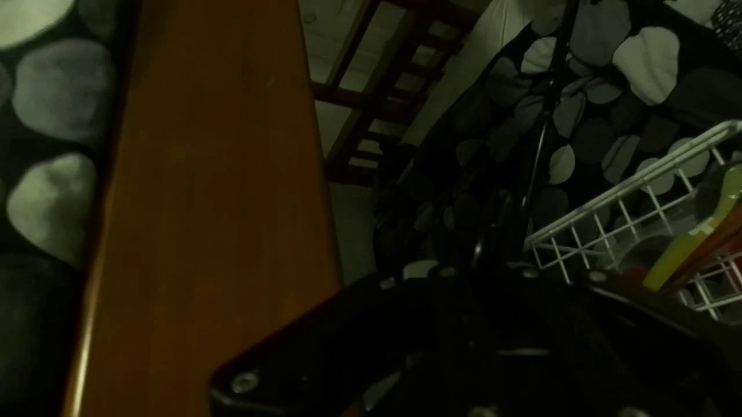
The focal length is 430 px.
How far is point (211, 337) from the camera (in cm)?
14.4
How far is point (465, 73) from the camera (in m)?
1.124
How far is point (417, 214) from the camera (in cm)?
121.9
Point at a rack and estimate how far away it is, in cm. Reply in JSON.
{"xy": [632, 183], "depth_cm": 36.7}
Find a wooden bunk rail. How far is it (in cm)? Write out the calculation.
Position in the image: (221, 202)
Endpoints: (107, 194), (335, 238)
Apparent span = √((335 − 107)² + (238 − 194)²) = 232 px
Physical span ≈ 8.9 cm
Distance from the camera = focal length × physical span / apparent span = 430 × 8.9 / 232 = 16.5 cm
